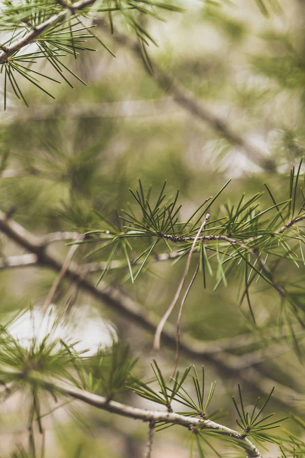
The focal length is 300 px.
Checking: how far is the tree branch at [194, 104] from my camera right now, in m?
0.440 m
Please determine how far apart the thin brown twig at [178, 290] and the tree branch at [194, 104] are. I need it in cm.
34.2 cm
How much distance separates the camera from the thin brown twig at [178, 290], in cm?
18.0 cm
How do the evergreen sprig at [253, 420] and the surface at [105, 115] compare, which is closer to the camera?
the evergreen sprig at [253, 420]
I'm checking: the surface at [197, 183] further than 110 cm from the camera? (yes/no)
no
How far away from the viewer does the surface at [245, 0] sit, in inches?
22.0 in
